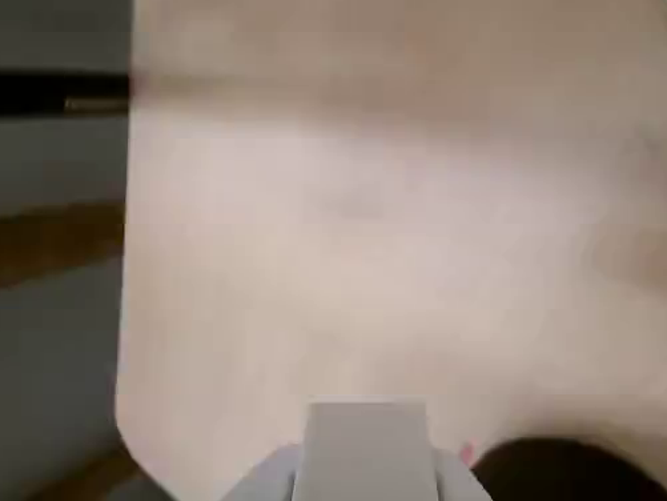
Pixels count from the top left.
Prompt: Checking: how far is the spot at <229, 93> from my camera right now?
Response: Depth: 28.1 cm.

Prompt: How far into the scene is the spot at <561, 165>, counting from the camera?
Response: Close to 20.5 cm.

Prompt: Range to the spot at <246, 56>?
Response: Roughly 27.1 cm from the viewpoint.

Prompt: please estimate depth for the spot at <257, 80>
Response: Its depth is about 27.1 cm.

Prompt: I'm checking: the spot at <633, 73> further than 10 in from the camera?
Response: nope

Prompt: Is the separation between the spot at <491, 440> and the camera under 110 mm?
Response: nope

